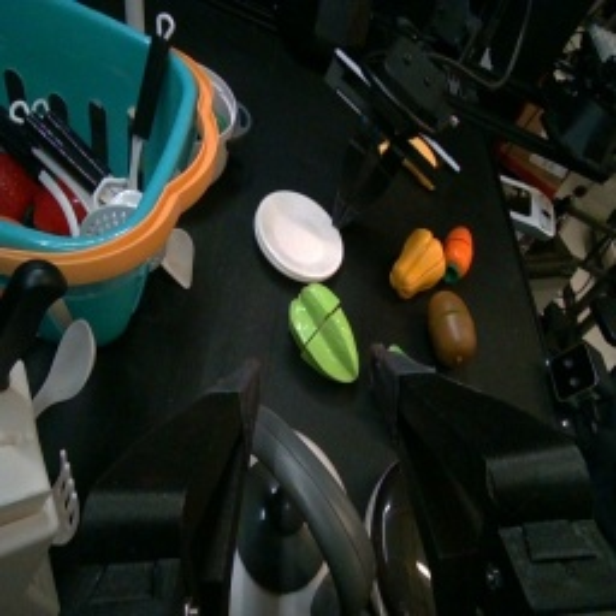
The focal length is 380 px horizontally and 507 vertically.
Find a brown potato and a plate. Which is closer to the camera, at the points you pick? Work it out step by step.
Brown potato: pixel (451, 321), depth ≈ 37.8 cm
Plate: pixel (294, 232), depth ≈ 42.5 cm
Depths: 37.8 < 42.5
Closer to the camera: brown potato
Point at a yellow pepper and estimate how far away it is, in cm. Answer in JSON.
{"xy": [419, 263], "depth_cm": 40.4}
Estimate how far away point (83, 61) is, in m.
0.306
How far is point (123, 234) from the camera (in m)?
0.190
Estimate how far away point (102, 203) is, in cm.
29.5
